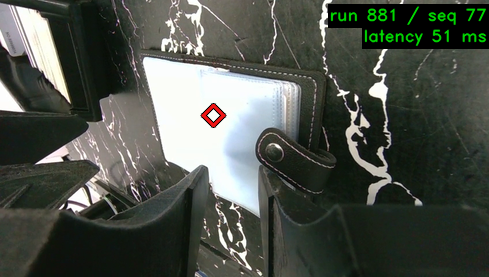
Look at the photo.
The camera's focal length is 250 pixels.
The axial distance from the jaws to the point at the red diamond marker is 36 millimetres.
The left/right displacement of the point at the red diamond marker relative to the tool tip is 12 millimetres left.
